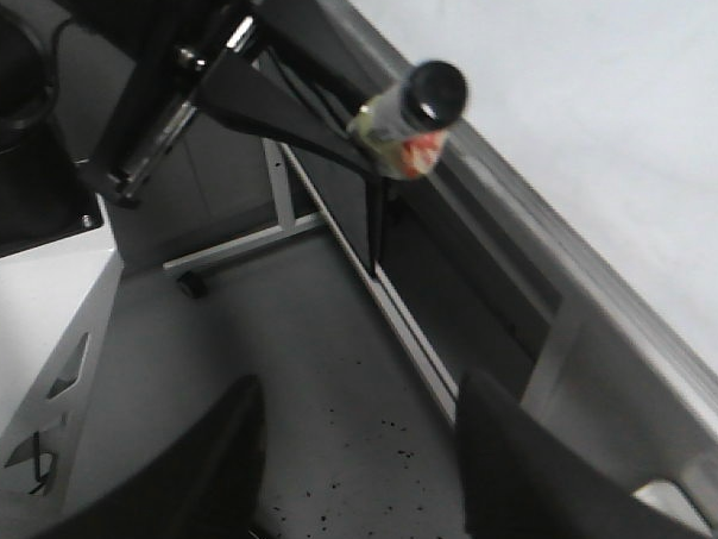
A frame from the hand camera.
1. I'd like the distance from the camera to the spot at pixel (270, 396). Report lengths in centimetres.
121.0 centimetres.
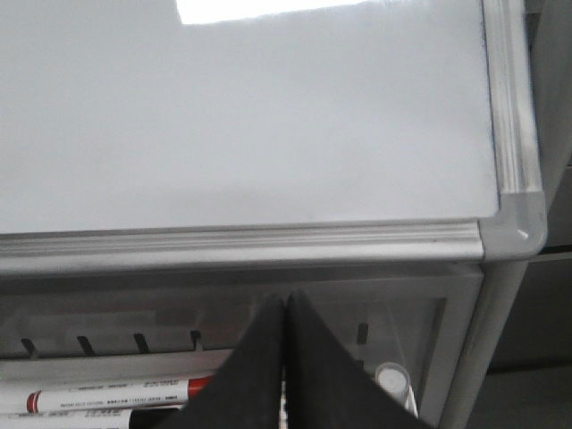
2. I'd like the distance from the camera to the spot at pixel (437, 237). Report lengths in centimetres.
20.1 centimetres.
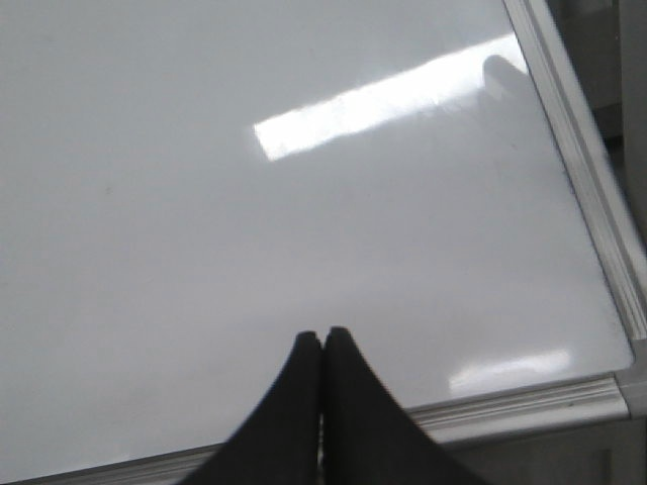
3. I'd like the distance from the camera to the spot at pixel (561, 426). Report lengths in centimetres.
21.3 centimetres.
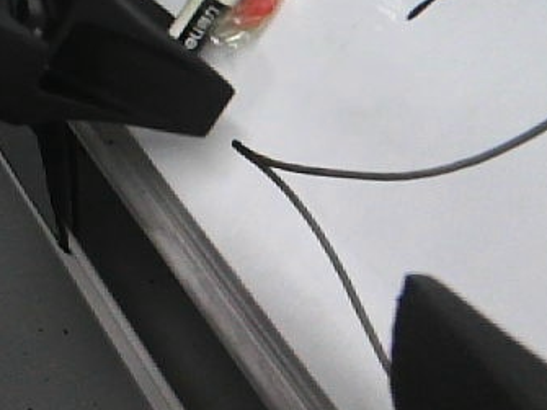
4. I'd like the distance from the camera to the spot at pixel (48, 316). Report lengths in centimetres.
121.5 centimetres.
